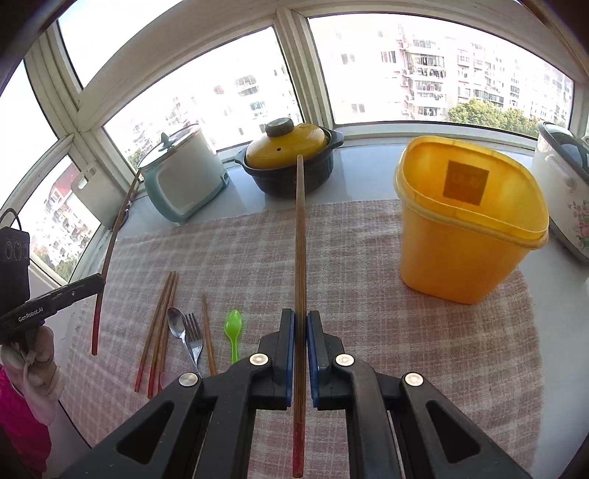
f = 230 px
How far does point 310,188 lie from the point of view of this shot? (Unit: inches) 14.7
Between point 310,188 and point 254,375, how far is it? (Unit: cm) 34.2
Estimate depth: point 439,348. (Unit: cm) 19.0
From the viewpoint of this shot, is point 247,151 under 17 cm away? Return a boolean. false
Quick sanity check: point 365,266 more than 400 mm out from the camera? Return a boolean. false
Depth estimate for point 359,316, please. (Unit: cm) 23.9
